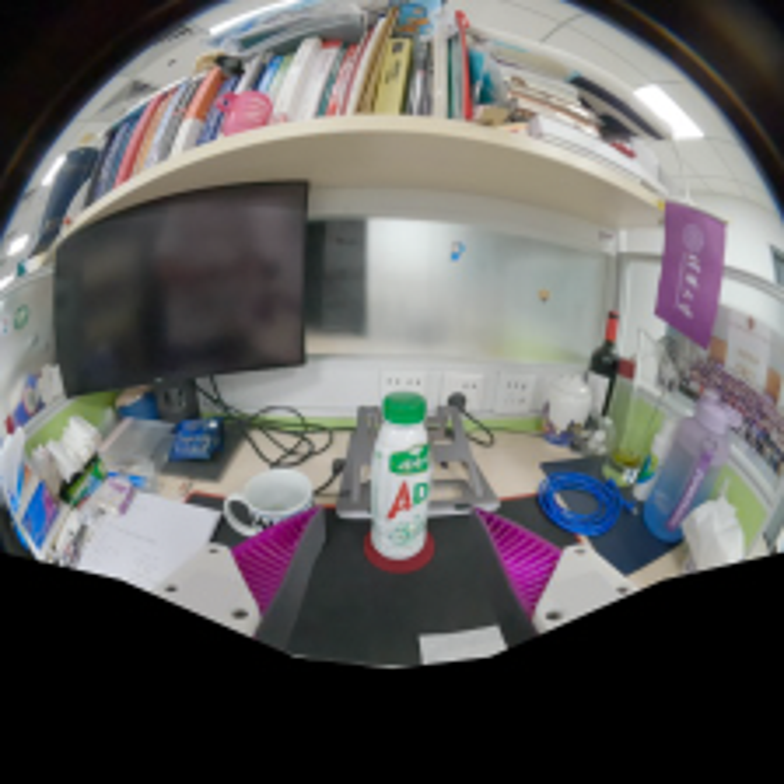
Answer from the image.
Identify the mug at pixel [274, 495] and give its position relative to the camera as x, y, z in metres, using the axes x right, y down, z forward.
(-0.144, 0.126, 0.334)
Where would the bottle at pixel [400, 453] be in the camera's coordinate system (x right, y down, z forward)? Give x, y, z in metres.
(0.006, 0.058, 0.280)
